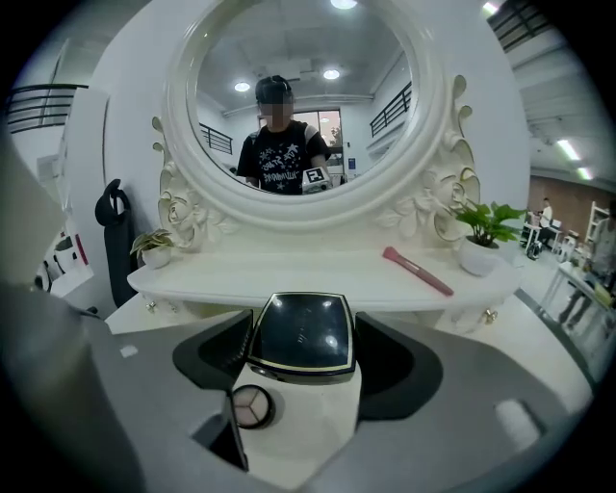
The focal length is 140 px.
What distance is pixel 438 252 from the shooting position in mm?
198

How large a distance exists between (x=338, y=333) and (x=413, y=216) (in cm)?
21.1

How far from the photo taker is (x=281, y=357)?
0.269 feet

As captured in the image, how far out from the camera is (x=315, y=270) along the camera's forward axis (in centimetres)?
19.7

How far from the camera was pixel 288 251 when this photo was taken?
0.825 ft

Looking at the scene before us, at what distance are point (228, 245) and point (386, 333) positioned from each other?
0.910 feet

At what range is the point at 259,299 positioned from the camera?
0.15 m

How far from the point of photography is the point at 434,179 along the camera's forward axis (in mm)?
169

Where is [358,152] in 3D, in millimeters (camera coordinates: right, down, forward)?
(1541, -2606, 3692)

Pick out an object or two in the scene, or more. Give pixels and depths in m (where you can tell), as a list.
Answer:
- black square compact [300, 328]: 0.097 m
- shelf [318, 280]: 0.173 m
- pink brush [416, 271]: 0.155 m
- mirror [290, 97]

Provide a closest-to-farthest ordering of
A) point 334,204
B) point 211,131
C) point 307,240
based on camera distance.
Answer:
point 334,204, point 307,240, point 211,131

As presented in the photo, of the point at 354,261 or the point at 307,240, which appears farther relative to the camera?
the point at 307,240

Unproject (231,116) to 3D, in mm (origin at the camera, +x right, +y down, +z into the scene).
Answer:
(-1974, -3385, 2905)

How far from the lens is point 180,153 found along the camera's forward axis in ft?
0.62

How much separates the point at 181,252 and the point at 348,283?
0.36 m

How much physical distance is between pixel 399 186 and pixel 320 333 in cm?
20.6

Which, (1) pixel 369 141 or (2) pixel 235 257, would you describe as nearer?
(2) pixel 235 257

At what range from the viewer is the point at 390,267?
0.18 metres
